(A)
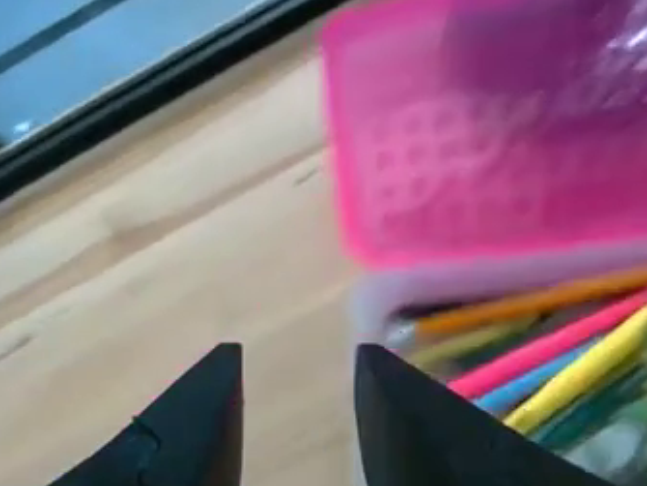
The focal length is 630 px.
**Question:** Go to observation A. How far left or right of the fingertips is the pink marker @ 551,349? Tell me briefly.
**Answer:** Probably 125 mm to the right.

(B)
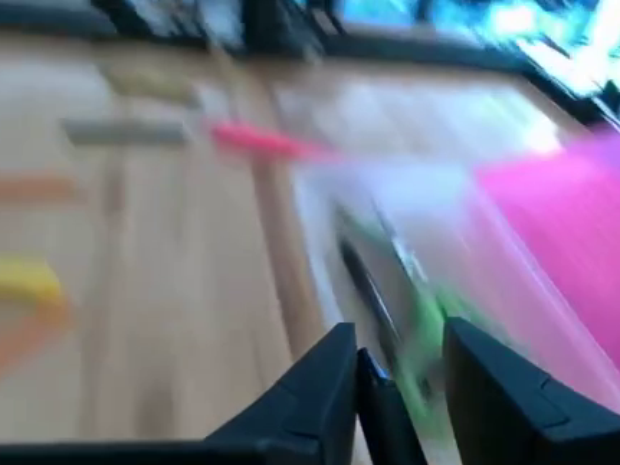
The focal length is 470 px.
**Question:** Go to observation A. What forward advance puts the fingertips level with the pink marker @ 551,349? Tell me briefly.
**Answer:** 156 mm in the pointing direction.

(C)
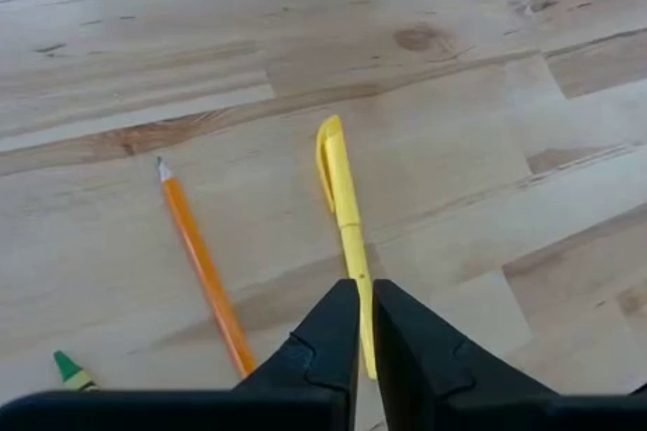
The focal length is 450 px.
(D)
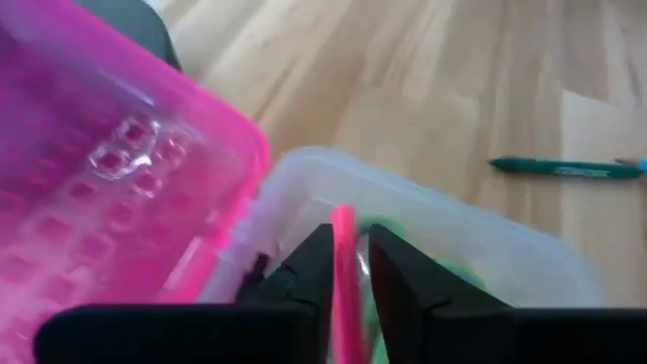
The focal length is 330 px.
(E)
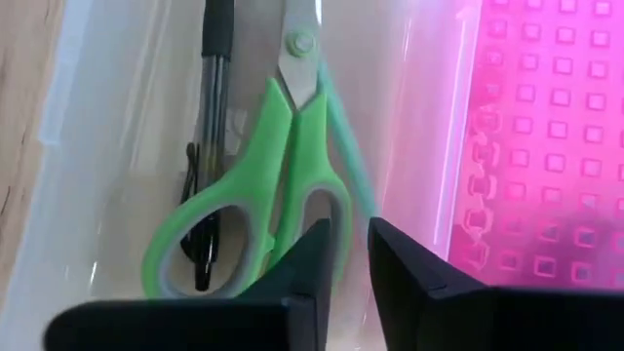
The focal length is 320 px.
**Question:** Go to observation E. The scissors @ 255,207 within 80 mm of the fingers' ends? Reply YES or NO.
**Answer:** YES

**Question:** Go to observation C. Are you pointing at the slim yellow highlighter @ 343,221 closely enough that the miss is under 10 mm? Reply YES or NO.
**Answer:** NO

